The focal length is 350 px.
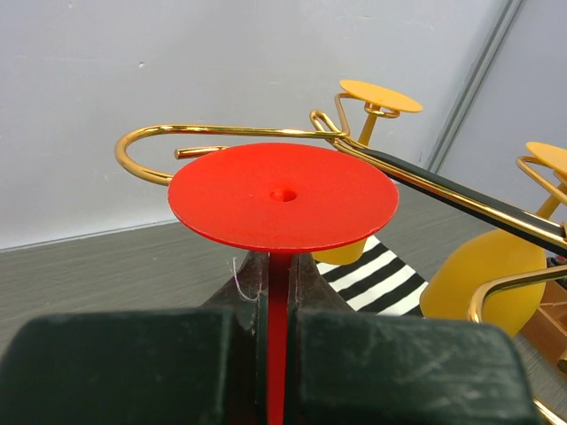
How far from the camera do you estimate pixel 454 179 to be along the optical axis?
33.92 inches

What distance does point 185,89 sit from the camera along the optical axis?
0.472 metres

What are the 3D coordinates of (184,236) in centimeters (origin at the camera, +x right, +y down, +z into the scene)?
(-15.1, 3.5, 53.0)

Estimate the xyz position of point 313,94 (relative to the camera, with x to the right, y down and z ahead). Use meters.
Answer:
(0.050, -0.203, 0.587)

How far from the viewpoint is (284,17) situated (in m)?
0.487

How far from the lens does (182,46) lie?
44.0 cm

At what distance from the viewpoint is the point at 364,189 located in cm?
11.6

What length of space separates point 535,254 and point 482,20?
0.638 m

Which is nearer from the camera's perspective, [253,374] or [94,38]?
[253,374]

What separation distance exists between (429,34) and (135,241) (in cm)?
63.3

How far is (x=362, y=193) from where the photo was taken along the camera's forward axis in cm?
11.4

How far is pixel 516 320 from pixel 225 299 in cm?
28.4

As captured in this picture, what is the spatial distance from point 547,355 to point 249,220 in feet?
1.811

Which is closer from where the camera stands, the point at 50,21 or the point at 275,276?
the point at 275,276

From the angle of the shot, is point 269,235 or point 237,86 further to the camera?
point 237,86

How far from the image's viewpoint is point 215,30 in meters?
0.449

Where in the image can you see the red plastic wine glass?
[282,196]

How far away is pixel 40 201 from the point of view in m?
0.455
